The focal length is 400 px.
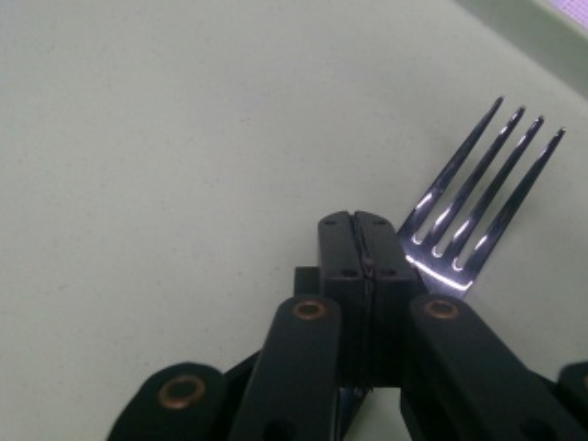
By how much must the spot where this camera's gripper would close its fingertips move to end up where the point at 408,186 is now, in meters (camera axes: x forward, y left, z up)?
(0.008, -0.020, 0.017)

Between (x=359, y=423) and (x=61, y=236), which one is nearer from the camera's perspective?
(x=359, y=423)

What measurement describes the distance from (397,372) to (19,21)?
0.602 feet

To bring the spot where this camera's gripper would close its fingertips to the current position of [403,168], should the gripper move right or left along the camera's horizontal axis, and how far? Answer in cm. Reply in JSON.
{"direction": "right", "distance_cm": 1.8}

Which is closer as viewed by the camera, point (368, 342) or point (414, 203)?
point (368, 342)

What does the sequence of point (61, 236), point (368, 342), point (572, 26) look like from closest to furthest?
point (368, 342), point (572, 26), point (61, 236)

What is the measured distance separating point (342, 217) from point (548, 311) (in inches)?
2.45

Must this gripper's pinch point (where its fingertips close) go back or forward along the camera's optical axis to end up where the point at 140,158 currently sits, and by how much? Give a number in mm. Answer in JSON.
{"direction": "forward", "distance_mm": 24}

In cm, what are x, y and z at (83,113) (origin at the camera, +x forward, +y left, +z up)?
(14.3, 7.3, 3.8)

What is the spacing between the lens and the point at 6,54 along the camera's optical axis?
0.155 m

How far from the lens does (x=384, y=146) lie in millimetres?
124

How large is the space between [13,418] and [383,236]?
0.391 feet

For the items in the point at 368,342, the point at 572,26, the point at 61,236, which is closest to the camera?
the point at 368,342

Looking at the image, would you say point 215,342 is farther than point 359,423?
Yes

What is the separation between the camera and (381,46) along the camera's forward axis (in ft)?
0.433

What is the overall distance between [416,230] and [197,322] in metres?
0.068

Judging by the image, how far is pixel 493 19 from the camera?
0.406ft

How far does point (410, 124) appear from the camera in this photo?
0.407 feet

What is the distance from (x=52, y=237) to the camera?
0.437ft

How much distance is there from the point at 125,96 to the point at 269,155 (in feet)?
0.187

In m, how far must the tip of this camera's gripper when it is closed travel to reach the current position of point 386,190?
0.022

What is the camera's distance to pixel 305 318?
0.068 m

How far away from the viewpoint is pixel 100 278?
0.127 meters

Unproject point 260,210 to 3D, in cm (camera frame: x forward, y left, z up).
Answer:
(12.5, 1.0, 0.3)

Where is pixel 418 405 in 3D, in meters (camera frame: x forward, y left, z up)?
(0.068, -0.022, -0.032)

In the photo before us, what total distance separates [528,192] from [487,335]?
0.223 ft

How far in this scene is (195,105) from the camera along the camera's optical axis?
13.8 cm
